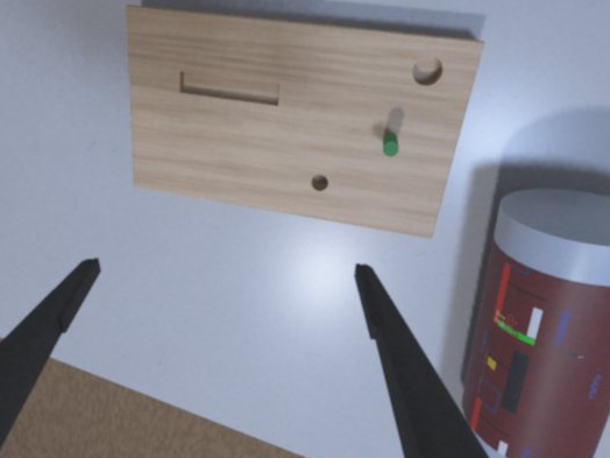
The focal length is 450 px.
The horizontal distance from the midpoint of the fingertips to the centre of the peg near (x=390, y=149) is 4.0cm.
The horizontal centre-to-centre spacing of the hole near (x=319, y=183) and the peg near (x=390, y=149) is 3.7cm.
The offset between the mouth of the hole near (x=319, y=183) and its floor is 1.0cm.
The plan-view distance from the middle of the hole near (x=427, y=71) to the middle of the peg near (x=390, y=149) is 3.1cm.
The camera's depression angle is 63 deg.
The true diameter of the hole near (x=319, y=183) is 0.8cm.
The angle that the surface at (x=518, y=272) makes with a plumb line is 36 deg.
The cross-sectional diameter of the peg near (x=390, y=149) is 0.6cm.
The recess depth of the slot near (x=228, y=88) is 0.4cm.
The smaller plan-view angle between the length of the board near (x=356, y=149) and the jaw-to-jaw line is 4 deg.
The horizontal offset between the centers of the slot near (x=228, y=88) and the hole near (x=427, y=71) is 8.4cm.
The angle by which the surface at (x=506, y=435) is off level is 33 deg.
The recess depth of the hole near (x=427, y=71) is 0.7cm.
